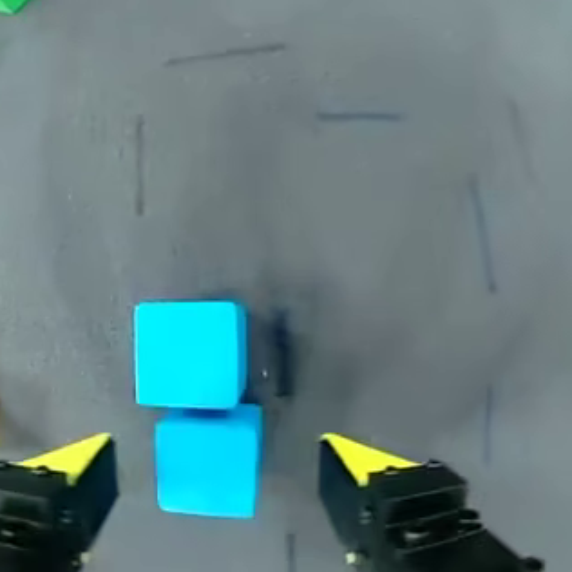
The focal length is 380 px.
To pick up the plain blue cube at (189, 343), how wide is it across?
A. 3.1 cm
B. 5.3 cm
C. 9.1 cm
A
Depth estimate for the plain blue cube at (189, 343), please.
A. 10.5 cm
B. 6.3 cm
A
